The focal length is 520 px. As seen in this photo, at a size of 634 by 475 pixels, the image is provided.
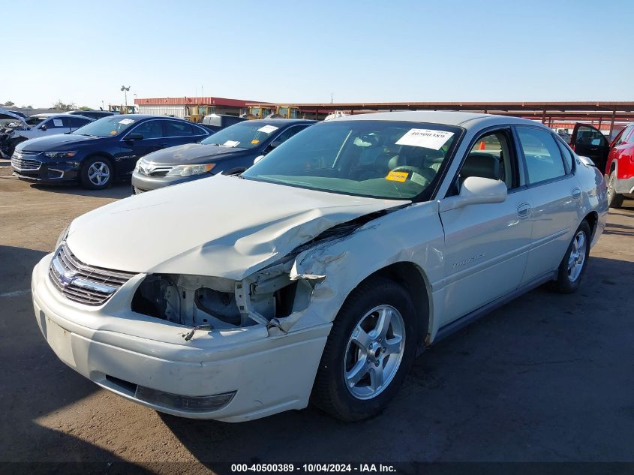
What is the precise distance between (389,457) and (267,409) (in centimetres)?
68

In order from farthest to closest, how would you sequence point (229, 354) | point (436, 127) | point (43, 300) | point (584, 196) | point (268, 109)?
point (268, 109)
point (584, 196)
point (436, 127)
point (43, 300)
point (229, 354)

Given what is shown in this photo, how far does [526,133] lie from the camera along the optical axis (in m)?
4.24

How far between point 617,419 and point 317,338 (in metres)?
1.87

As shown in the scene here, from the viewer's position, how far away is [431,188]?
3188 millimetres

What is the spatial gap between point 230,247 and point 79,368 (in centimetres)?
91

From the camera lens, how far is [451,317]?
332cm

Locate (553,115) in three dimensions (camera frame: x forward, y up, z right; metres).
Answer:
(24.14, 5.67, 10.96)

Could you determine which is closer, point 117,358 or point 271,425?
point 117,358

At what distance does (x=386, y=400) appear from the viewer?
2.87m

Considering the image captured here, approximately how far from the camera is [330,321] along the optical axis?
7.93ft

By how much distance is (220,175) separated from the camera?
4.09 m

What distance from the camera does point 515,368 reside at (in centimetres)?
350

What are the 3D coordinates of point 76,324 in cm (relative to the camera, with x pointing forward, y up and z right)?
(237, -40, -109)

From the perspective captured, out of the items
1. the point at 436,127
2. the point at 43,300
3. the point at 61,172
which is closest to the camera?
the point at 43,300

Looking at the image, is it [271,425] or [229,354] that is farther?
[271,425]

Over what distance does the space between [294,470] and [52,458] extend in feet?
3.76

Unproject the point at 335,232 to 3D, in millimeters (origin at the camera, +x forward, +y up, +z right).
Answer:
(2686, 27, 93)

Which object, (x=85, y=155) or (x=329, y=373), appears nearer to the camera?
(x=329, y=373)

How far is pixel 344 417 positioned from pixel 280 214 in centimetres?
110

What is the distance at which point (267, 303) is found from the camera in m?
2.43

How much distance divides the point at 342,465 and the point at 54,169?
31.3ft

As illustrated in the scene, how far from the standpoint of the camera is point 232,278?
2230mm
